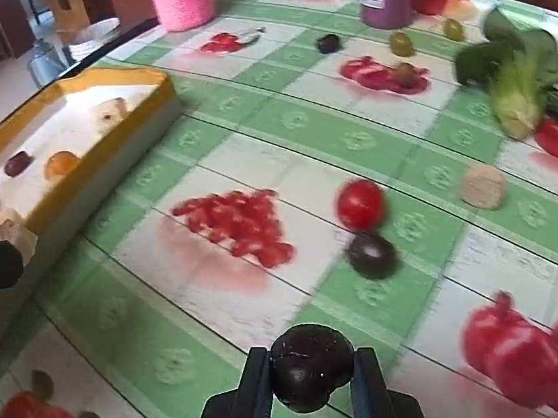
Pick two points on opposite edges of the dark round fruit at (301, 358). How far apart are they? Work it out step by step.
Real size ≈ 2.2 cm
Opposite edges: (280, 336), (332, 390)
Apparent size = √((332 - 280)² + (390 - 336)²) = 75 px
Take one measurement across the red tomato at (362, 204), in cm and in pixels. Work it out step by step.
Real size ≈ 2.8 cm
Opposite edges: (336, 204), (384, 204)
Apparent size = 384 - 336 = 48 px
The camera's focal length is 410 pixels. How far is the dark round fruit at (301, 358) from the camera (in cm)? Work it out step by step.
Depth = focal length × real size / apparent size = 410 × 2.2 / 75 = 12.0 cm
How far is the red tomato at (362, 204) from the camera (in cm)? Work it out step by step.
Depth = focal length × real size / apparent size = 410 × 2.8 / 48 = 23.9 cm
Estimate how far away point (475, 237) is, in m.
0.240
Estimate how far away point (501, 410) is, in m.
0.177
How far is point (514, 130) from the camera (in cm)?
28.2
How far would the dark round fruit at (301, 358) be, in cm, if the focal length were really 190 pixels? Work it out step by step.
Depth = focal length × real size / apparent size = 190 × 2.2 / 75 = 5.6 cm
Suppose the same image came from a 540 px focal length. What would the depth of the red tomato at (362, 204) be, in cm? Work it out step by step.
Depth = focal length × real size / apparent size = 540 × 2.8 / 48 = 31.5 cm
